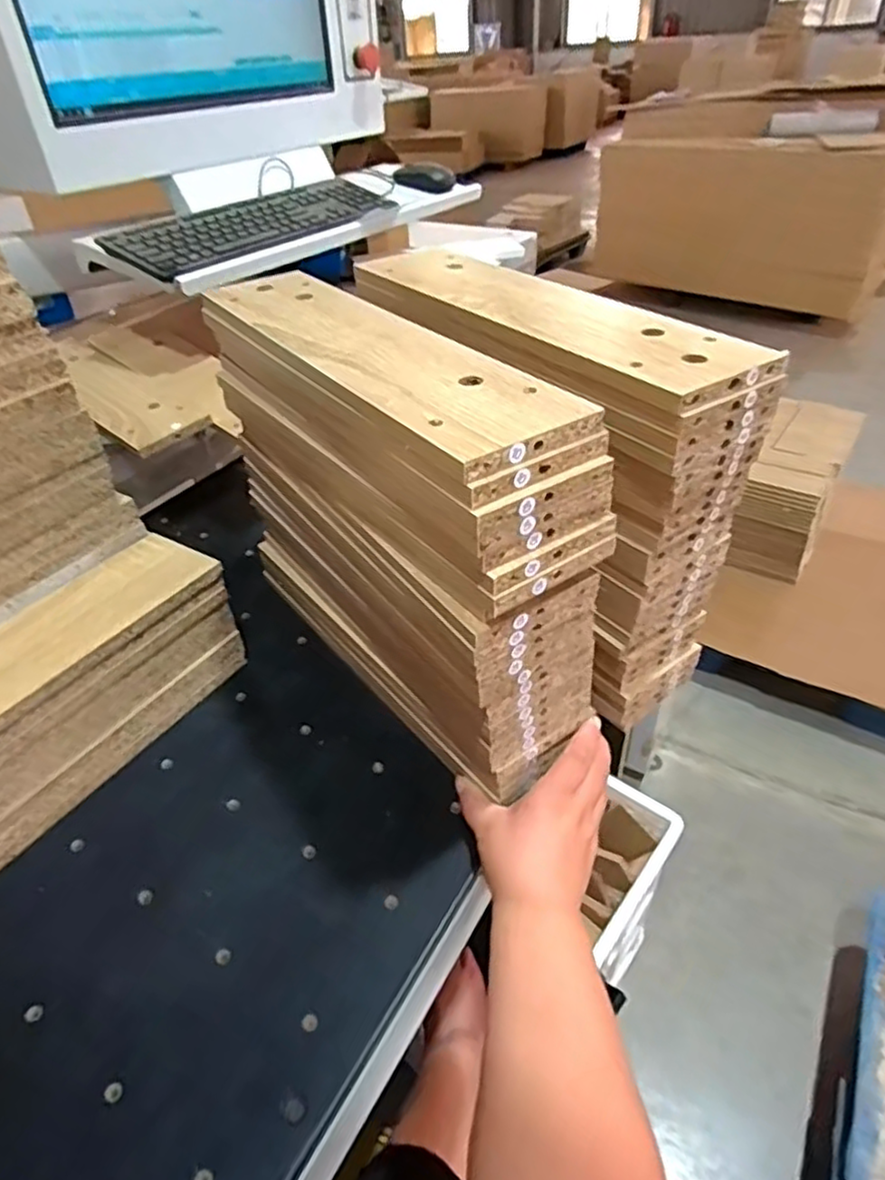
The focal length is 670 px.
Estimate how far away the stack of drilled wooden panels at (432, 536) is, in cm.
51.9
